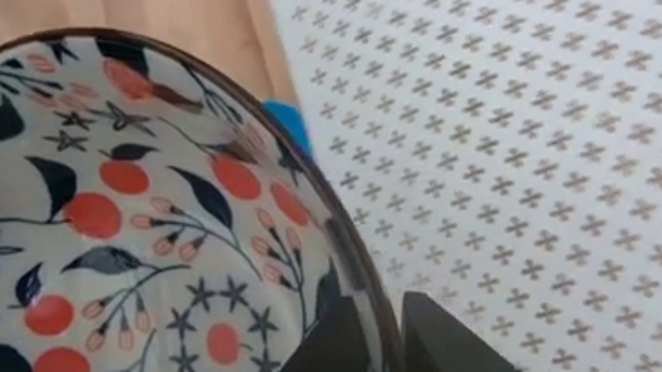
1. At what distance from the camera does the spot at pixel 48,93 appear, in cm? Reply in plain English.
Looking through the camera, the spot at pixel 48,93 is about 11.8 cm away.
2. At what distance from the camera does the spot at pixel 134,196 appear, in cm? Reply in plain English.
Looking through the camera, the spot at pixel 134,196 is about 13.3 cm away.
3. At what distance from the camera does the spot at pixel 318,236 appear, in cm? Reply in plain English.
Looking through the camera, the spot at pixel 318,236 is about 11.4 cm away.
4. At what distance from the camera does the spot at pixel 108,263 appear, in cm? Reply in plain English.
Looking through the camera, the spot at pixel 108,263 is about 14.0 cm away.
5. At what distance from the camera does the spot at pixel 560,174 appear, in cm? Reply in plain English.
Looking through the camera, the spot at pixel 560,174 is about 21.0 cm away.
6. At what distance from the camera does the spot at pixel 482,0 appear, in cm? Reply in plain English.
Looking through the camera, the spot at pixel 482,0 is about 23.3 cm away.
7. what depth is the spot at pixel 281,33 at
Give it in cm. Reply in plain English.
The camera's distance to the spot at pixel 281,33 comes out to 27.2 cm.
